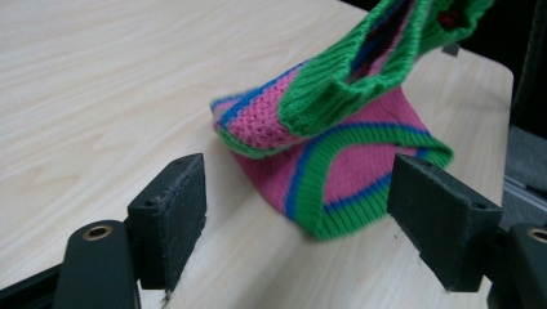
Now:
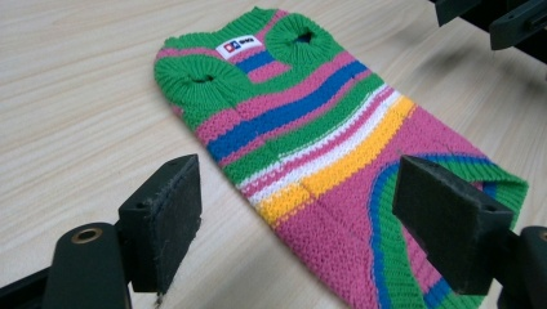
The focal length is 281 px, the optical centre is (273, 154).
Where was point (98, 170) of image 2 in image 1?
[46, 139]
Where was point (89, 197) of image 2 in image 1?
[38, 158]
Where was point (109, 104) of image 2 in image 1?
[56, 93]
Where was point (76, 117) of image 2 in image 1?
[26, 104]
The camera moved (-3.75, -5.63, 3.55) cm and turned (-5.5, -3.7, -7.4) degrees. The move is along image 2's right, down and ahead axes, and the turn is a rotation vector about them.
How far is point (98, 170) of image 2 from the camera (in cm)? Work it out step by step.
In image 1: (46, 139)
Lens distortion: small
Corrected for the turn = (46, 139) rotated by (5.5, 3.7, 7.4) degrees = (77, 86)
Disparity in y = 86 - 170 = -84 px
Pixels from centre = 86 - 154 = -68 px
Depth = (focal length * move down - pixels from centre * move ahead) / disparity = (281 * (-5.63) - (-68) * 3.55) / (-84) = (-1582.03 - (-241.4)) / (-84) = -1340.63 / (-84) = 16.0 cm
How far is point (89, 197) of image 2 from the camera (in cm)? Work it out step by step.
In image 1: (38, 158)
Lens distortion: small
Corrected for the turn = (38, 158) rotated by (5.5, 3.7, 7.4) degrees = (69, 104)
Disparity in y = 104 - 197 = -93 px
Pixels from centre = 104 - 154 = -50 px
Depth = (focal length * move down - pixels from centre * move ahead) / disparity = (281 * (-5.63) - (-50) * 3.55) / (-93) = (-1582.03 - (-177.5)) / (-93) = -1404.53 / (-93) = 15.1 cm
